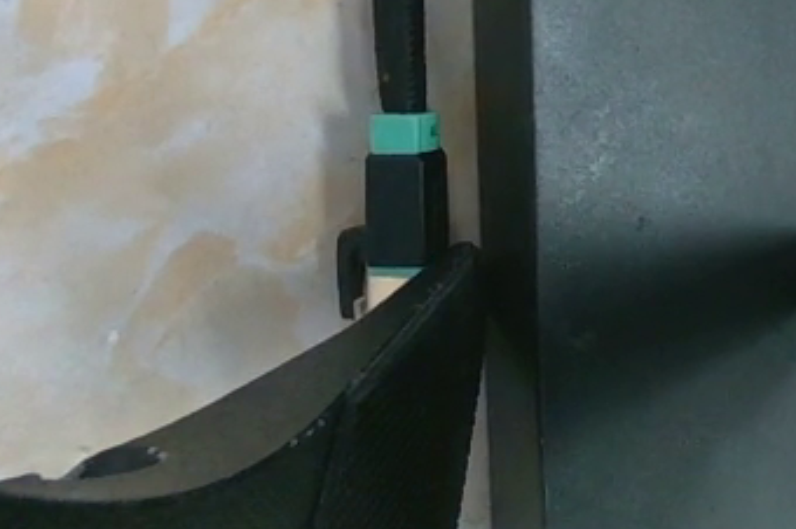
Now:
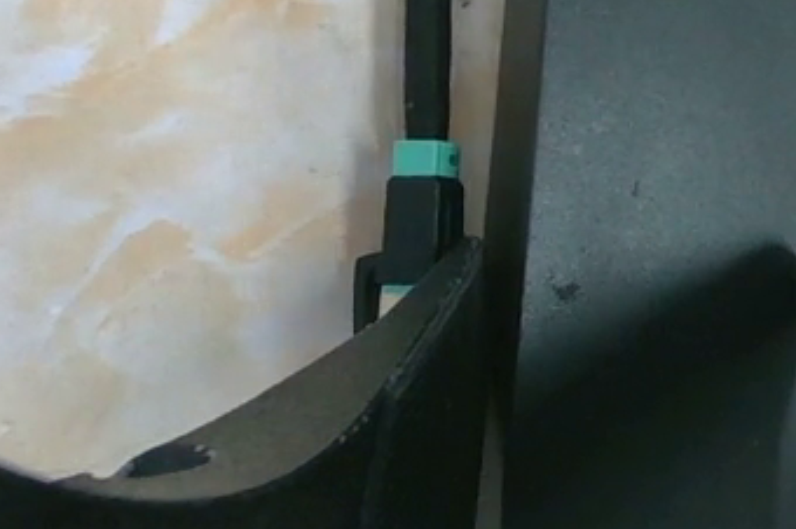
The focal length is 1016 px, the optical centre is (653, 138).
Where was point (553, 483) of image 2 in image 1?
moved
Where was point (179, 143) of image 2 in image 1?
[209, 150]
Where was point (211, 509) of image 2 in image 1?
on the gripper
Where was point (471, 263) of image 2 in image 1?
on the gripper
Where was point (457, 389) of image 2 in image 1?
on the gripper
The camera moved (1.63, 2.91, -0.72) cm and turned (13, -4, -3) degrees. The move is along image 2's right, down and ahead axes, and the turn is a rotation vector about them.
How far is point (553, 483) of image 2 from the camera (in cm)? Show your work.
In image 1: it moved, so can't triangulate
Depth by eye ~ 13.1 cm
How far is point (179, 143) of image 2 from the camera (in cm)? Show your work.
In image 1: (209, 150)
Lens distortion: small
Without the rotation = (209, 150) rotated by (-13, 4, 3) degrees = (275, 360)
Parallax in y = 360 - 143 = 217 px
Pixels from centre = 360 - 138 = 222 px
Depth = (focal length * move down - pixels from centre * move ahead) / parallax = (1016 * 2.91 - 222 * (-0.72)) / 217 = (2956.56 - (-159.84)) / 217 = 3116.4 / 217 = 14.4 cm
